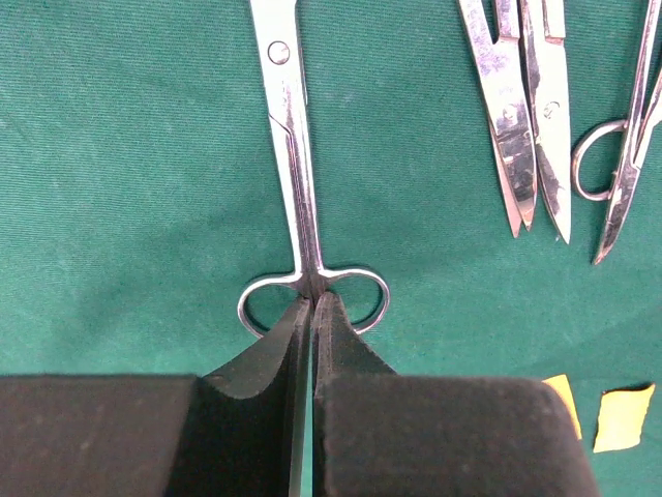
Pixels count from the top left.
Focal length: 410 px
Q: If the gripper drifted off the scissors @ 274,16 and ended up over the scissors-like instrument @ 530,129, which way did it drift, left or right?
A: right
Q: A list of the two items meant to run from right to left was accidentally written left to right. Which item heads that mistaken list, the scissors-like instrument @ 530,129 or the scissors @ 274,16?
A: the scissors
